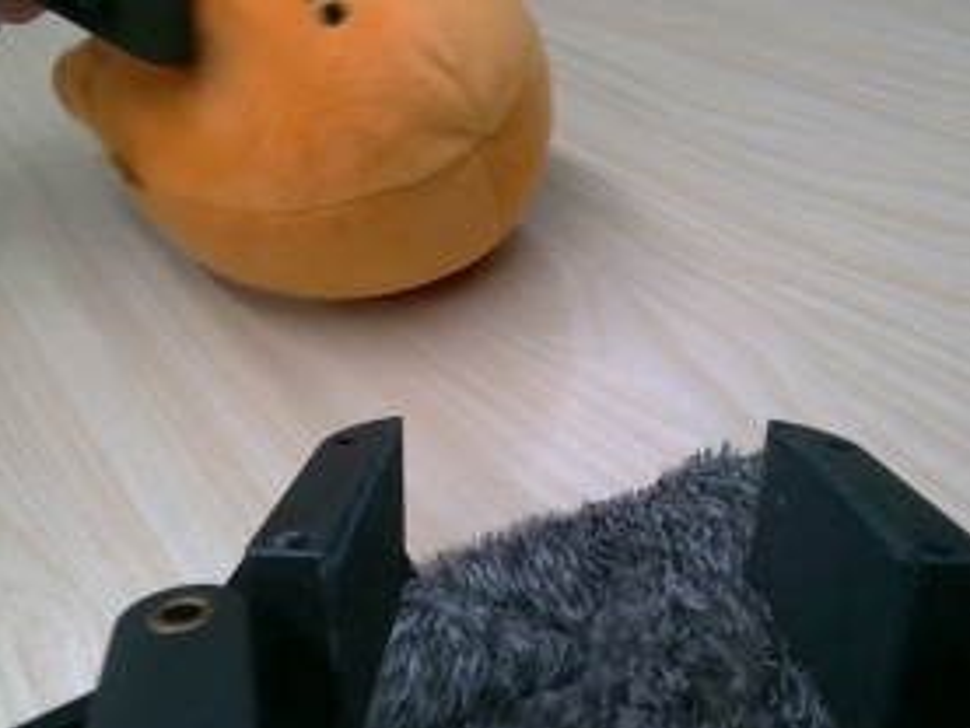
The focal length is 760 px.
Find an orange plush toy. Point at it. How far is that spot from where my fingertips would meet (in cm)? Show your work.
Where the fingertips would meet: pixel (566, 478), depth ≈ 11.2 cm
Orange plush toy: pixel (330, 152), depth ≈ 19.9 cm
Forward = object depth - fingertip depth = 19.9 - 11.2 = 8.7 cm
Right of the fingertips ≈ -5.5 cm
Down from the fingertips ≈ -7.9 cm
Total distance = √(forward² + right² + down²) = √(8.7² + (-5.5)² + (-7.9)²) = 13.0 cm
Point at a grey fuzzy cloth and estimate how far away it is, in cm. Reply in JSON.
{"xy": [597, 705], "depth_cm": 11.5}
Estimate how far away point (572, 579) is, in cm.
14.5
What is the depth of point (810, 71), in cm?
32.3
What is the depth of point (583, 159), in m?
0.30
